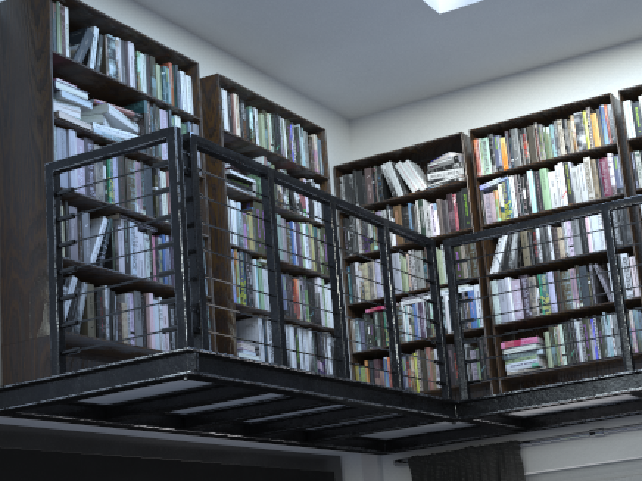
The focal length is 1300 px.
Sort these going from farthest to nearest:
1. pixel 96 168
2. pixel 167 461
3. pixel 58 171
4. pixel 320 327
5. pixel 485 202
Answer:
pixel 485 202 > pixel 320 327 > pixel 167 461 > pixel 96 168 > pixel 58 171

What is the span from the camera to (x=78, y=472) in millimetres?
5541

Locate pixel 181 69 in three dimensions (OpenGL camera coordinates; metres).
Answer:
(-0.66, 0.81, -6.28)

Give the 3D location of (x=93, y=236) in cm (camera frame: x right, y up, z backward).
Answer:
(-84, 2, -492)

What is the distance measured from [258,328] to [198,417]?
22.5 inches

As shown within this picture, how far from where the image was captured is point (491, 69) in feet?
24.9

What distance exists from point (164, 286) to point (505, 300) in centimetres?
227

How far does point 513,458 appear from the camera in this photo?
280 inches

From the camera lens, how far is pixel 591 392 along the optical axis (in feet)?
20.1

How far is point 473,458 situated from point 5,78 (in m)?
3.38

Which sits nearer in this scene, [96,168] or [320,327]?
[96,168]

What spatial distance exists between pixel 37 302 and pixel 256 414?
46.6 inches

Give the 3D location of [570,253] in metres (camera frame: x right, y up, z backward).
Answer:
(1.36, -0.07, -7.01)

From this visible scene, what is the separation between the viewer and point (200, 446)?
6.32 meters

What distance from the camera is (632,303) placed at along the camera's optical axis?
686 cm

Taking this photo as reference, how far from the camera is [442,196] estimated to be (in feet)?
25.0

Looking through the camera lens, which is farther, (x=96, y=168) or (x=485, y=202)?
(x=485, y=202)

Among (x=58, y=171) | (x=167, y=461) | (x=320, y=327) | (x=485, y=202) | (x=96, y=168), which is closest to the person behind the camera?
(x=58, y=171)

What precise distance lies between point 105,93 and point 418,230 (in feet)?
7.83

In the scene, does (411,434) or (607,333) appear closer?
(607,333)

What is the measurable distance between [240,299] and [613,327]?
203cm

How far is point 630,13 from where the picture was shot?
22.9 feet

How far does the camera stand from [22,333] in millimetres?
5081
